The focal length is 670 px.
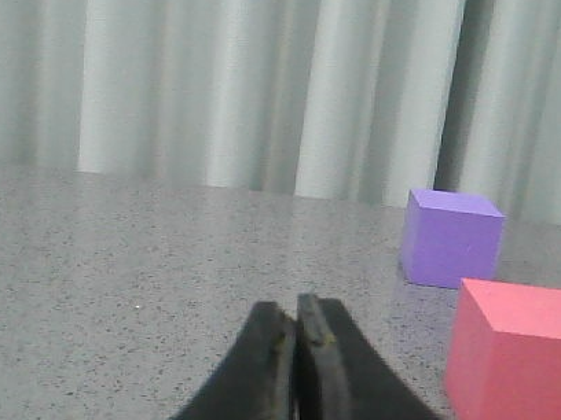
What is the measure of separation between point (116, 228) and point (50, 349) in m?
0.206

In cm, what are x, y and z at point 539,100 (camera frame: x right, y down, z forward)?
(27.9, -11.8, 72.1)

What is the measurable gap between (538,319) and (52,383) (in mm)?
227

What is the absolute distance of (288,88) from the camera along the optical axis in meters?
0.726

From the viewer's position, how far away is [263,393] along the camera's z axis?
0.084m

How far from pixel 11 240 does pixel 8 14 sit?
307mm

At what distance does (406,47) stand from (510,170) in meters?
0.179

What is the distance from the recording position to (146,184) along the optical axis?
698 millimetres

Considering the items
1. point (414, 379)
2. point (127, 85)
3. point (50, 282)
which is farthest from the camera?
point (127, 85)

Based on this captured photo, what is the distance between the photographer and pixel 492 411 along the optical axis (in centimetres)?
30.0

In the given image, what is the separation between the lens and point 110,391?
0.324 m

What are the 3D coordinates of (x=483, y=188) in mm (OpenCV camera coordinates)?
(217, -23, 719)

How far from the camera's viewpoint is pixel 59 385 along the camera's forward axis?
324 millimetres

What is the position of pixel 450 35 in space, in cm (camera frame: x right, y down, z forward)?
(17.2, -17.8, 67.7)

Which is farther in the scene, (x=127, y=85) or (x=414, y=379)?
(x=127, y=85)

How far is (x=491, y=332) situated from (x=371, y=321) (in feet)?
0.464

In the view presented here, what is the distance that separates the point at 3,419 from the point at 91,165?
44.9 centimetres

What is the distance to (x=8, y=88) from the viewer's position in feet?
2.355

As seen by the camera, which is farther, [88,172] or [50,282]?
[88,172]

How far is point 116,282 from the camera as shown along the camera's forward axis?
17.67 inches

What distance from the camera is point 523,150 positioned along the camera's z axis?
733 mm

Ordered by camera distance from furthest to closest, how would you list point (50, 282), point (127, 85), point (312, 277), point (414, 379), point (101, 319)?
point (127, 85)
point (312, 277)
point (50, 282)
point (101, 319)
point (414, 379)
